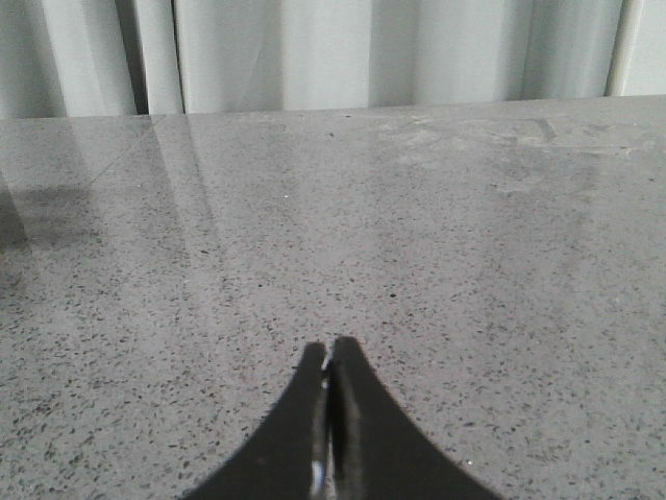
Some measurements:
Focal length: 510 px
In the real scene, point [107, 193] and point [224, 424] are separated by 28 cm, point to point.
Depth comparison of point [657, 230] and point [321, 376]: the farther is point [657, 230].
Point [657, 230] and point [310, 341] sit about 24 cm from each other.
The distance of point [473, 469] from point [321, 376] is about 12 cm.
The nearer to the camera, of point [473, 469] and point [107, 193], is point [473, 469].
